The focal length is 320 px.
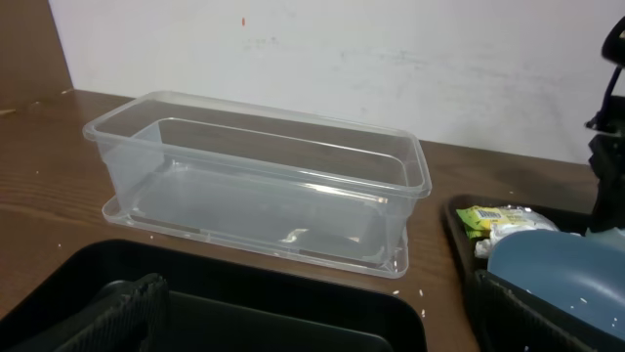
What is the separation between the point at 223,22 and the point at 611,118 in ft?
1.818

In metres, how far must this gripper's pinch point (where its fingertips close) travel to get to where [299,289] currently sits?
0.166

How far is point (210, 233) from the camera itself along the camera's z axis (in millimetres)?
332

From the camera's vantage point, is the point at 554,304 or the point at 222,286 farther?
the point at 554,304

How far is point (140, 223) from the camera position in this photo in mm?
334

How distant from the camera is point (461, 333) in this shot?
0.888 ft

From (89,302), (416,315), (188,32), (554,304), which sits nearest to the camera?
(416,315)

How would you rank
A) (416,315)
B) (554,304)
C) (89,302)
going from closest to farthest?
(416,315) → (89,302) → (554,304)

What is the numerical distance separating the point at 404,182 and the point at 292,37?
344 millimetres

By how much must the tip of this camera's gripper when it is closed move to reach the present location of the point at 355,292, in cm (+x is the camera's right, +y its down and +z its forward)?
(3.3, 5.6, 15.0)

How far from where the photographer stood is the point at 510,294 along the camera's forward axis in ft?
0.246

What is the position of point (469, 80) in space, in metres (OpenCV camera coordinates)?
(0.268, -0.167, 0.547)

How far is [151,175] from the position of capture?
0.310 meters

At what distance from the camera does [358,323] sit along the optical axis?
255 mm

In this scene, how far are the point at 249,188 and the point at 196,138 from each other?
15.3 cm

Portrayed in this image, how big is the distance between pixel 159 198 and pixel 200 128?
11.1 centimetres

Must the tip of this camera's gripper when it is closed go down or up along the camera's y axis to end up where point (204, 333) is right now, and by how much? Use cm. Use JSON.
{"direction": "down", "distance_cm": 8.8}

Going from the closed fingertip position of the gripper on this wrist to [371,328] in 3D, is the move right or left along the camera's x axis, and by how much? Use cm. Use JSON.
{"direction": "right", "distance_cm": 4.7}

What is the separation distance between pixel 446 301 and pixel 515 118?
42.9 cm

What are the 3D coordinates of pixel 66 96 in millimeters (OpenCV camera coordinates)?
(-481, -156, 608)

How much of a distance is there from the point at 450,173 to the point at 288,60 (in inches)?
13.23

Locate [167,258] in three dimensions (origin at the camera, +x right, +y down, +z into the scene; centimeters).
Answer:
(-12.1, 6.7, 25.8)

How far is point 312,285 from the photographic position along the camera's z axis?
0.248m

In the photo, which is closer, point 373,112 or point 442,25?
point 442,25

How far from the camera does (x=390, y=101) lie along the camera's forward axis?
0.578m

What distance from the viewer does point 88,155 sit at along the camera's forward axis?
443 mm
